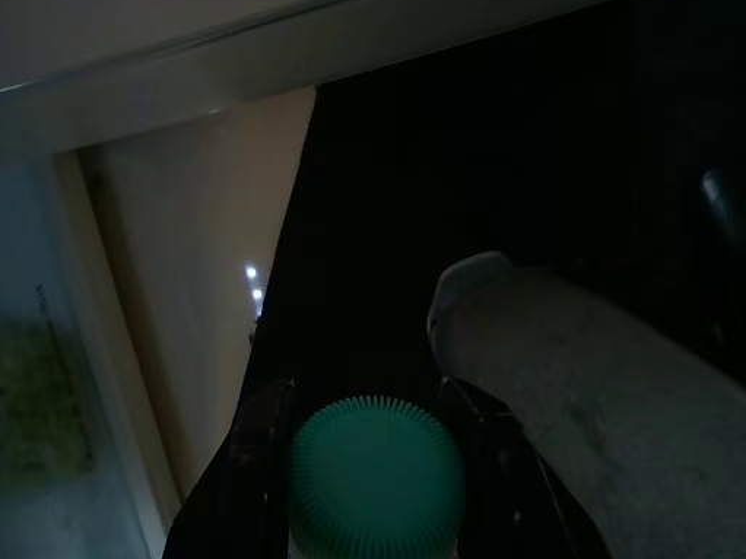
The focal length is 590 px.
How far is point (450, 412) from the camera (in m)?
0.099
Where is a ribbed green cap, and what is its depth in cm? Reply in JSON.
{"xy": [375, 466], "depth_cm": 8.9}
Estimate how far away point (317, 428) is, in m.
0.094
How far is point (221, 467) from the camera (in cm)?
8.0
